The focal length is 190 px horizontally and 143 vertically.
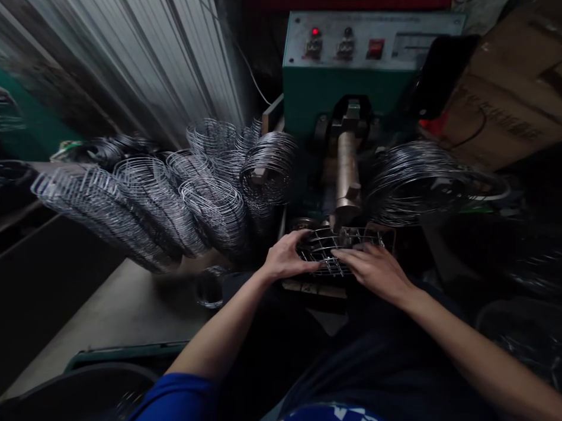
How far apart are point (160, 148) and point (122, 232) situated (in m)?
1.032

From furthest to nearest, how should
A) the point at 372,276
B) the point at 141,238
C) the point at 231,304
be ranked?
the point at 141,238
the point at 231,304
the point at 372,276

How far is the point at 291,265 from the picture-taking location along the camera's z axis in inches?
13.58

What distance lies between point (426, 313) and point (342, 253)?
157mm

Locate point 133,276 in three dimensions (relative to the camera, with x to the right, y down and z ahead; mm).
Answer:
(-788, 468, 1053)

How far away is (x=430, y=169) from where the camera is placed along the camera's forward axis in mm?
370

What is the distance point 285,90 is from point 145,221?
0.796 meters

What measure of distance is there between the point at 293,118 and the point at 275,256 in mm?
475

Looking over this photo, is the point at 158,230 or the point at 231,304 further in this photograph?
the point at 158,230

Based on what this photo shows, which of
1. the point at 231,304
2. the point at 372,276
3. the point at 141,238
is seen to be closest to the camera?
the point at 372,276

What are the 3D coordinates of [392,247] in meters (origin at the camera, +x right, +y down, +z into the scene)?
(0.519, 0.226, 0.831)

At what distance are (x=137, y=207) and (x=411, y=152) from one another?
2.981 ft

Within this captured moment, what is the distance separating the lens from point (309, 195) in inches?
32.20

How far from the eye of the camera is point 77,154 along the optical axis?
119.4 cm

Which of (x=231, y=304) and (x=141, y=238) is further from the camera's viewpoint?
(x=141, y=238)

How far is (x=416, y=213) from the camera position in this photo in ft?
1.538

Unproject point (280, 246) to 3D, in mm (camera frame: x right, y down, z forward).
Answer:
(1, 95, 370)

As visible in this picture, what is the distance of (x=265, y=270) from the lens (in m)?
0.347

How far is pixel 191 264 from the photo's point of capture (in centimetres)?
108.2

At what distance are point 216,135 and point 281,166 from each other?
1.836ft

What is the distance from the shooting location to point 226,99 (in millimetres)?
1070

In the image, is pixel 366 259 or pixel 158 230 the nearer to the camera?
pixel 366 259

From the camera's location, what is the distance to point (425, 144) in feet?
1.422
